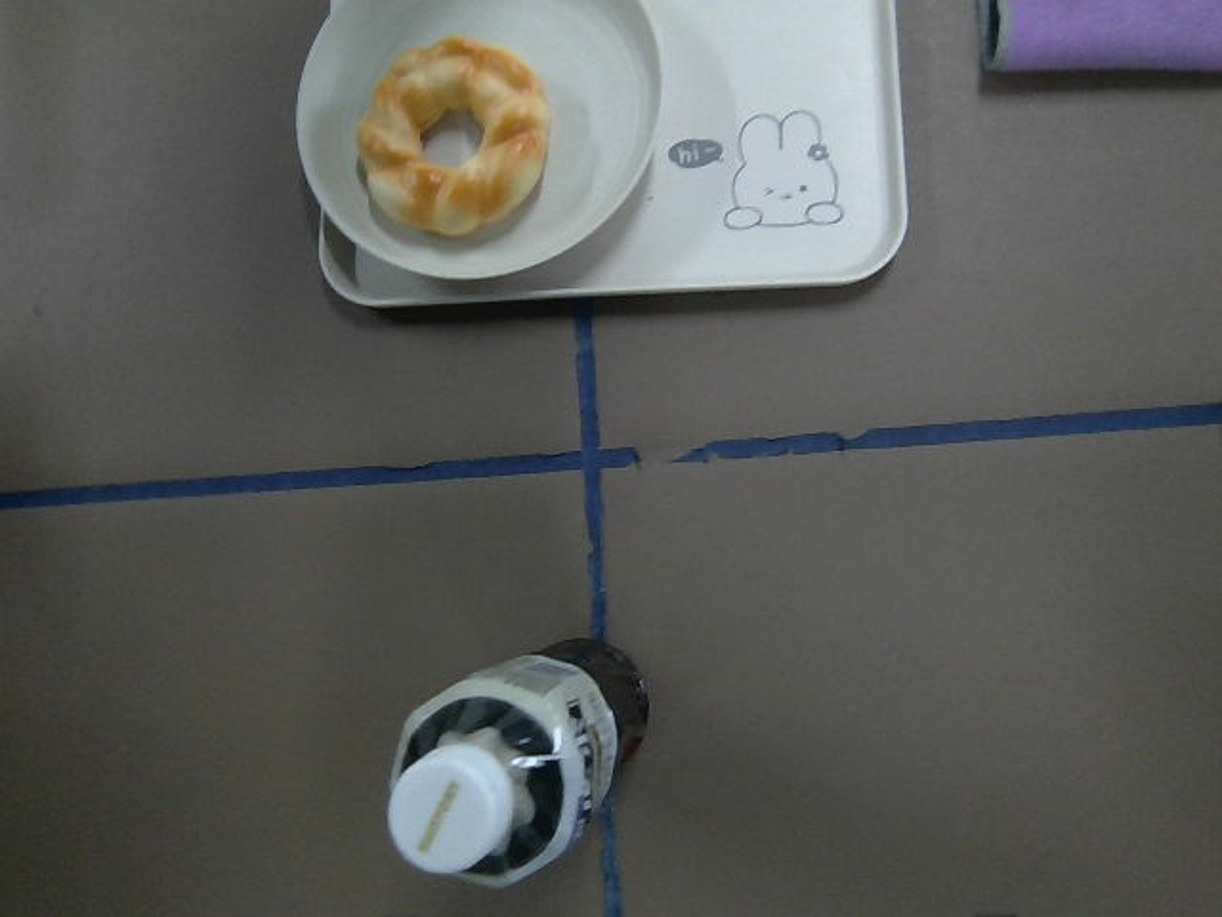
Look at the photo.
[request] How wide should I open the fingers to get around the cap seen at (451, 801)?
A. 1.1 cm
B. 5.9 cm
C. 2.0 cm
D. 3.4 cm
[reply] D
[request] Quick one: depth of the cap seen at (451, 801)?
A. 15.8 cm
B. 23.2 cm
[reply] B
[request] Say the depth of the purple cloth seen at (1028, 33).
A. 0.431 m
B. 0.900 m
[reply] A
